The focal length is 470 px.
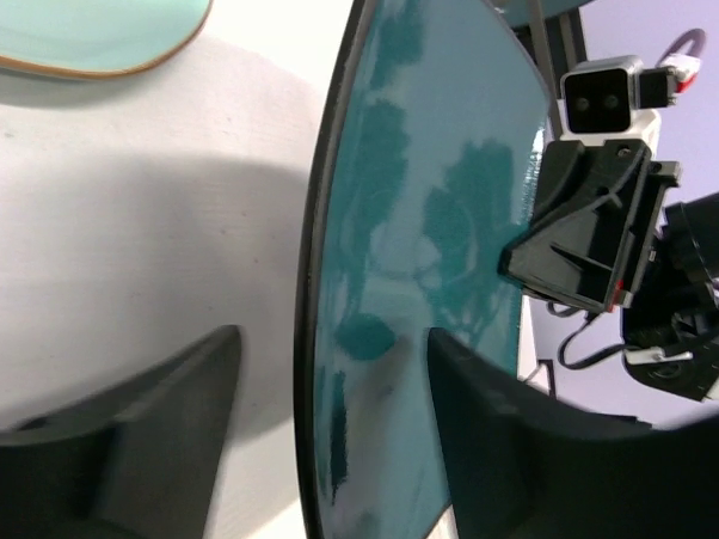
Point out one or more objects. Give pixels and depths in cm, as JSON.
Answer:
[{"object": "plate", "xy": [429, 226], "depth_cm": 14.3}]

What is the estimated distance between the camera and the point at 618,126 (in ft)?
0.98

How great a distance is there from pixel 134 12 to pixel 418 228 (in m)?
0.15

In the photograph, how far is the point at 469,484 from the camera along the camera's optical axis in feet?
0.31

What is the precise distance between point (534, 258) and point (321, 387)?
0.533 ft

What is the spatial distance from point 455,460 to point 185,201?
0.532ft

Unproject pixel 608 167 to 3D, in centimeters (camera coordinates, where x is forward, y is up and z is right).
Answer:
(26.4, 5.7, 14.0)

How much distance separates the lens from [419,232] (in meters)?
0.14

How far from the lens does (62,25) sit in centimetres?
15.7

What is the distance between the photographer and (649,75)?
0.923ft

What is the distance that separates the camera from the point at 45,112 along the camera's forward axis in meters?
0.16

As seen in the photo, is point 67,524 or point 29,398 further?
point 29,398

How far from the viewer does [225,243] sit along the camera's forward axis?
0.743ft

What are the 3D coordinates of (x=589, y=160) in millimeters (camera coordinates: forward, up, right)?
(282, 65, 138)

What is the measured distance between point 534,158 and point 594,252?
7.8 centimetres

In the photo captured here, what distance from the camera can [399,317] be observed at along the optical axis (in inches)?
5.21

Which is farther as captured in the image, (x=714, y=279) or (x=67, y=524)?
(x=714, y=279)

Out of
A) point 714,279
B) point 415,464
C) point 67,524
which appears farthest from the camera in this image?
point 714,279
